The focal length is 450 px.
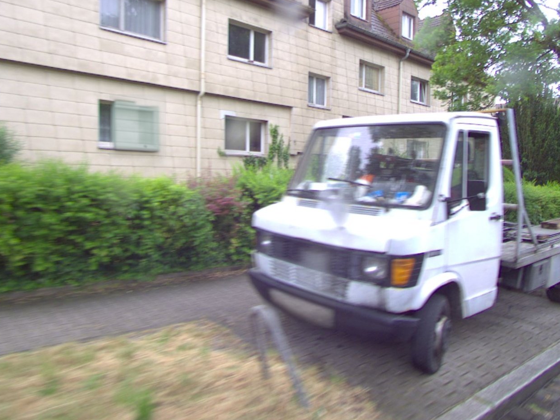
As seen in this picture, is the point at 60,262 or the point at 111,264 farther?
the point at 111,264

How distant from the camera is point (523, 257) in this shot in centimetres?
431

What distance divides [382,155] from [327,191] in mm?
1296

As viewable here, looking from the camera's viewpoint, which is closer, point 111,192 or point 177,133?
point 111,192

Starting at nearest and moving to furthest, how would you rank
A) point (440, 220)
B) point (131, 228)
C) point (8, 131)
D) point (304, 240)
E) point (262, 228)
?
point (440, 220) < point (304, 240) < point (262, 228) < point (131, 228) < point (8, 131)

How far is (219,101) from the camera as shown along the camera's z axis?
41.2 ft

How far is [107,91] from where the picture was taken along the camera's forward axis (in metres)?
10.4

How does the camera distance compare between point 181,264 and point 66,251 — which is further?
point 181,264

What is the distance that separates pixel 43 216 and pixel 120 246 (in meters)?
1.10

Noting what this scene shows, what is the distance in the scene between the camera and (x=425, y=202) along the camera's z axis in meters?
3.56

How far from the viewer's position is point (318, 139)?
4753 mm

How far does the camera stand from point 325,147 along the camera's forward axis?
4.96 meters

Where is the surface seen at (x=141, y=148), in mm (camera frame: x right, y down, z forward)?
(-3426, -1465, 11003)

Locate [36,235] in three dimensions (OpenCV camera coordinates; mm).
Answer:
(-2703, 272, 4945)

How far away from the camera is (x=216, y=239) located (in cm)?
692

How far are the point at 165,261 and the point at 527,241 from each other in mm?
4549

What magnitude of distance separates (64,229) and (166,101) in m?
7.07

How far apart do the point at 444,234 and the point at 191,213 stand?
368 centimetres

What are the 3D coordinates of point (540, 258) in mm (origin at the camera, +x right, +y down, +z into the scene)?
(2738, 491, 4733)

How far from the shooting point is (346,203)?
12.7 ft

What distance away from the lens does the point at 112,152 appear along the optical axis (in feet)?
34.7

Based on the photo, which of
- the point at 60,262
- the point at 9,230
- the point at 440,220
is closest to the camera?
the point at 440,220

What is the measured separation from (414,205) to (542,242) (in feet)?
8.52
